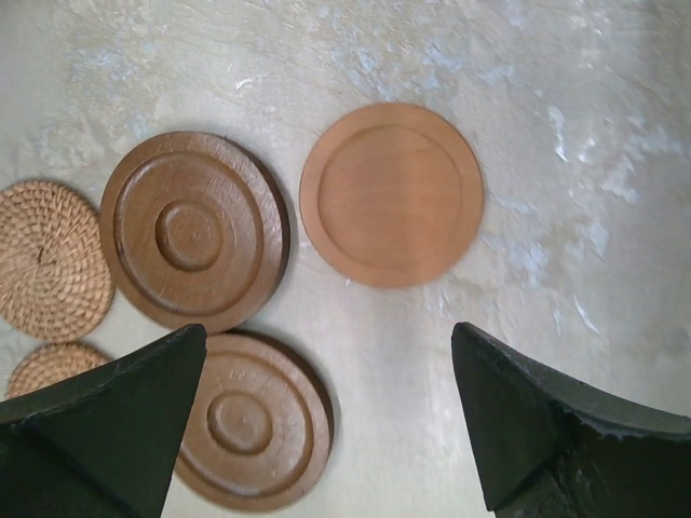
Looking at this photo, is the spot at pixel (x=355, y=43) or the spot at pixel (x=497, y=385) farther from where the picture was taken? Answer in JSON.
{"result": "spot at pixel (x=355, y=43)"}
Is the distance from the camera to the spot at pixel (x=276, y=498) smaller than the distance from the camera to the spot at pixel (x=660, y=398)? Answer in JSON.
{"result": false}
The spot at pixel (x=276, y=498) is how far from the spot at pixel (x=140, y=179), in cm? Roughly is fine. Answer in JSON.
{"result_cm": 20}
dist the spot at pixel (x=497, y=385) to the spot at pixel (x=660, y=398), in cm? Roughly is fine. Answer in JSON.
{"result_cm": 15}
What's the z-distance of the spot at pixel (x=152, y=23) from the camera, in cm? Roughly is fine. Answer in JSON.
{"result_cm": 22}
For this image, determine the depth of the spot at pixel (x=180, y=292). Report lengths in cm. Roughly is fine. Answer in JSON.
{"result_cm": 23}
the spot at pixel (x=140, y=179) further than 50 cm from cam
Answer in JSON.
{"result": false}
